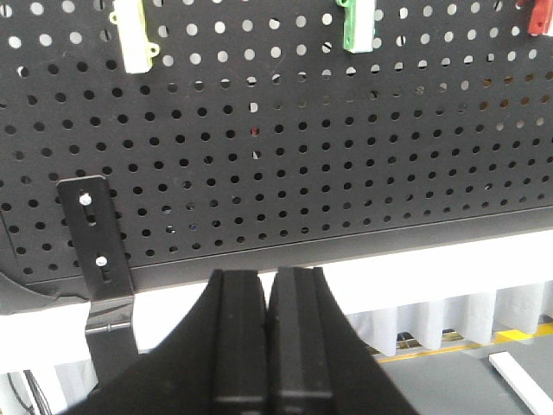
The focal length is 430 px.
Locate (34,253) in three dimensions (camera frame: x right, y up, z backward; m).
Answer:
(-0.149, -0.043, -0.278)

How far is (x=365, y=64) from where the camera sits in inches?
10.36

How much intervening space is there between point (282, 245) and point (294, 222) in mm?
20

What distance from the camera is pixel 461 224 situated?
32.6 centimetres

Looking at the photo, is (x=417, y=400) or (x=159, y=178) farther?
(x=417, y=400)

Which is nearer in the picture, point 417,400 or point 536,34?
point 536,34

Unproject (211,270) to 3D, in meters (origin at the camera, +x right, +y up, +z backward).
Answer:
(-0.039, -0.058, -0.303)

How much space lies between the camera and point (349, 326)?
0.284ft

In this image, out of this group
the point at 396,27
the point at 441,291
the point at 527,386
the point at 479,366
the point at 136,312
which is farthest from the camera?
the point at 479,366

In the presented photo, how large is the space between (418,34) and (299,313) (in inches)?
8.96

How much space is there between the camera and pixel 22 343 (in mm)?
280

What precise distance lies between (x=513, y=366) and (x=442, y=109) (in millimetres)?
1326

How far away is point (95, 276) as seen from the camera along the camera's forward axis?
0.288 m

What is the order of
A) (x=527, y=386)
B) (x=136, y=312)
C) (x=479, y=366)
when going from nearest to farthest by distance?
1. (x=136, y=312)
2. (x=527, y=386)
3. (x=479, y=366)

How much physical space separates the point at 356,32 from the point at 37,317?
268mm

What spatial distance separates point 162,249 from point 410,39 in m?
0.209

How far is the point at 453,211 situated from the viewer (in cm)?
32.0

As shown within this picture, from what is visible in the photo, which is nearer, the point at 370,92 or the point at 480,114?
the point at 370,92

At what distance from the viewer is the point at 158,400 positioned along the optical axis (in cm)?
6.1

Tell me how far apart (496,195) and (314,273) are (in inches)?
10.59

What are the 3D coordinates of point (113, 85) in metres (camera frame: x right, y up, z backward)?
(-0.087, 0.058, -0.244)

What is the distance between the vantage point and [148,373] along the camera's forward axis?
6.8 cm

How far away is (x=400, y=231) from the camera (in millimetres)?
319
